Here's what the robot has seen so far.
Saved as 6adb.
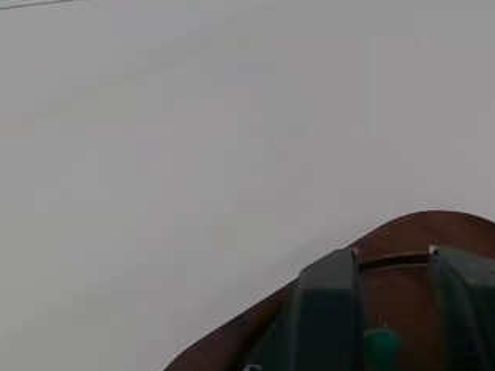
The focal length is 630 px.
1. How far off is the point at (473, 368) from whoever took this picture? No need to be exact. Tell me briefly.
Maybe 6 cm.
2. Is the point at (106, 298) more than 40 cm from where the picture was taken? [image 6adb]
no
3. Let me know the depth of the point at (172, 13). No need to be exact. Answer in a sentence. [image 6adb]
I'd estimate 22 cm.
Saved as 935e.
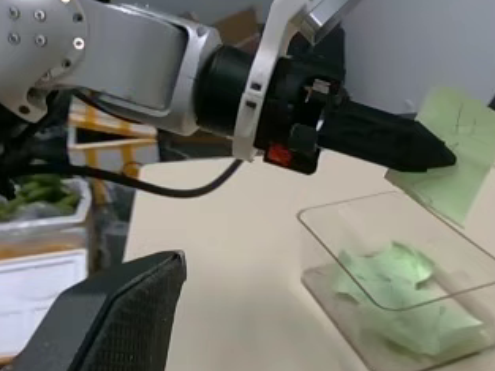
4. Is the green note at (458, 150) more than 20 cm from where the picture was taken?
yes
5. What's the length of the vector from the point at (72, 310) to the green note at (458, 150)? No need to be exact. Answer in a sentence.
My estimate is 29 cm.
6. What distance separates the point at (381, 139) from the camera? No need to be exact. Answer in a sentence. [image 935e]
It's 33 cm away.
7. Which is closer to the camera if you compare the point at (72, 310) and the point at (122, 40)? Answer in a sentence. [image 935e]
The point at (72, 310) is nearer the lens.
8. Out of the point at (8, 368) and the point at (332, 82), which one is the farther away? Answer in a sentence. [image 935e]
My answer is the point at (332, 82).
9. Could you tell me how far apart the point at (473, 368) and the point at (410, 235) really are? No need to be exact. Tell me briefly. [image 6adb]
Around 7 cm.
